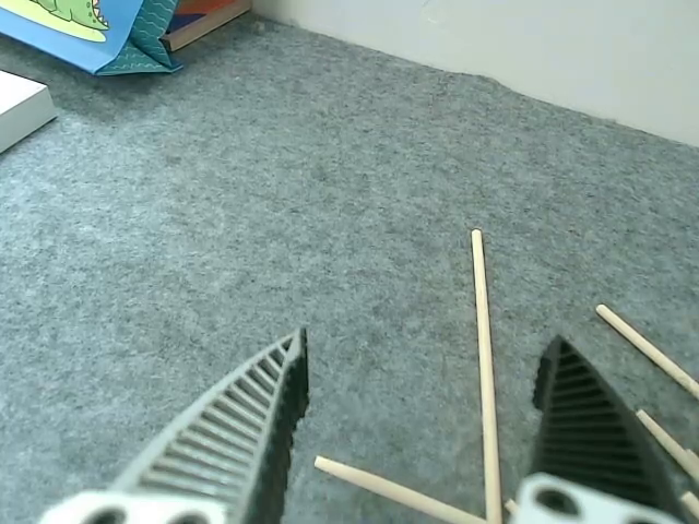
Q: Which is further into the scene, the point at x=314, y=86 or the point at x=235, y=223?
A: I think the point at x=314, y=86.
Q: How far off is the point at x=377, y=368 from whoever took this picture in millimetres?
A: It's about 225 millimeters away.
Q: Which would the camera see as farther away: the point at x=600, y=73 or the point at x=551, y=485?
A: The farther one is the point at x=600, y=73.
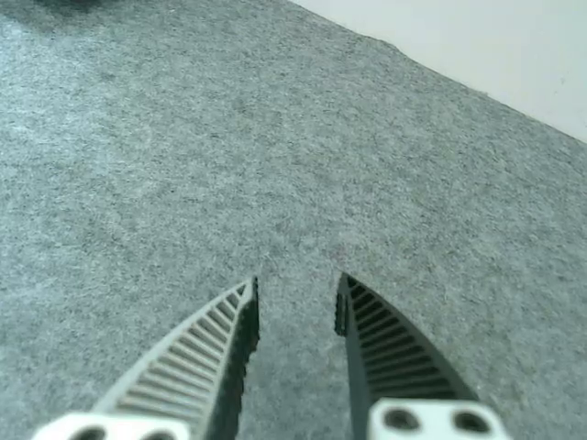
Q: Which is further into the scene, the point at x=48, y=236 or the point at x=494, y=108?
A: I think the point at x=494, y=108.
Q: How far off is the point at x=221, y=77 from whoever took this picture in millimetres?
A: It's about 321 millimeters away.
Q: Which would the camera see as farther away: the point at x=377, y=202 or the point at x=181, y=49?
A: The farther one is the point at x=181, y=49.
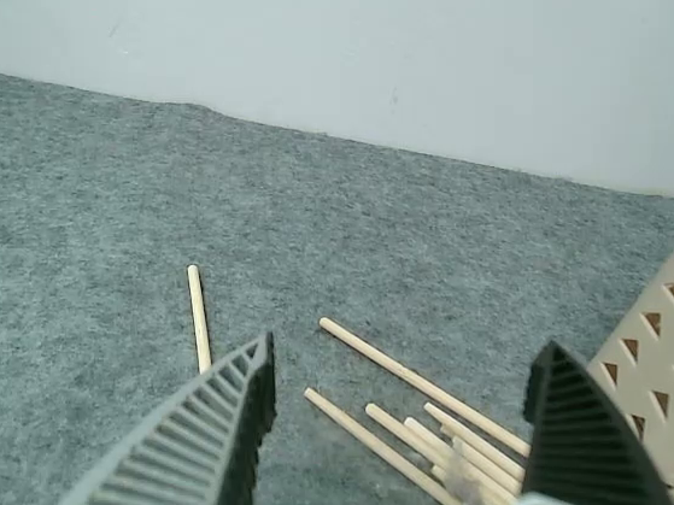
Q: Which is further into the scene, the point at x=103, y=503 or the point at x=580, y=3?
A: I think the point at x=580, y=3.
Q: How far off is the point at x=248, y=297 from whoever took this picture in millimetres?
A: It's about 293 millimeters away.
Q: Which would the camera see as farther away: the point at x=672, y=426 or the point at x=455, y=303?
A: The farther one is the point at x=455, y=303.
